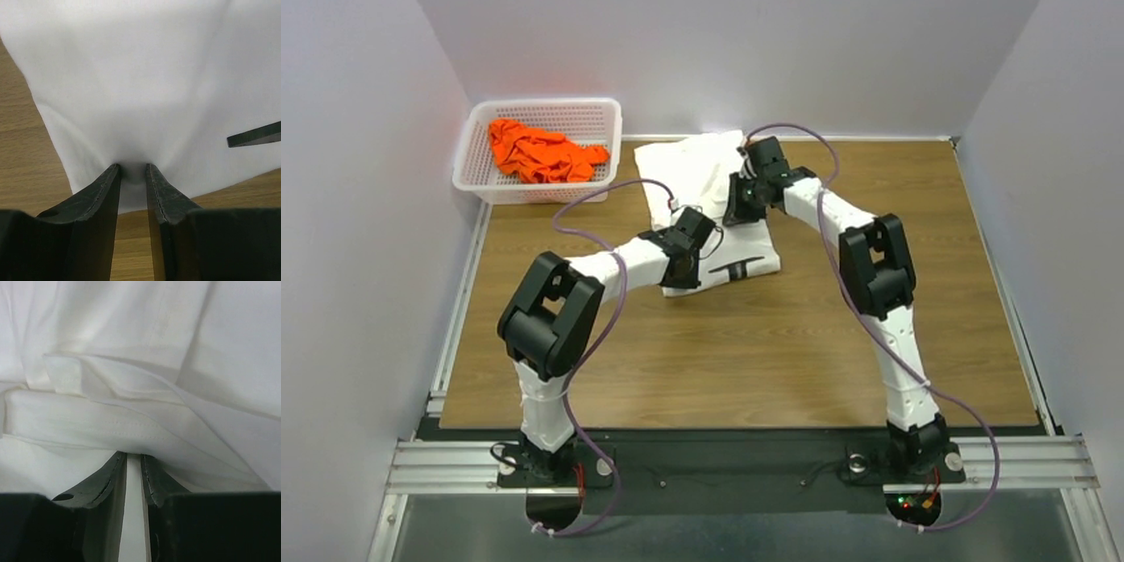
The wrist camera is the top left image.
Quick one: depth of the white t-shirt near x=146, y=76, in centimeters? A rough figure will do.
13 centimeters
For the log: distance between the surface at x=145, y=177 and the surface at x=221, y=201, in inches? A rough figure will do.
2 inches
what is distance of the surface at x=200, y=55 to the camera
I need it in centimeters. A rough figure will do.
13 centimeters
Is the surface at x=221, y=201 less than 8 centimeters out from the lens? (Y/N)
N
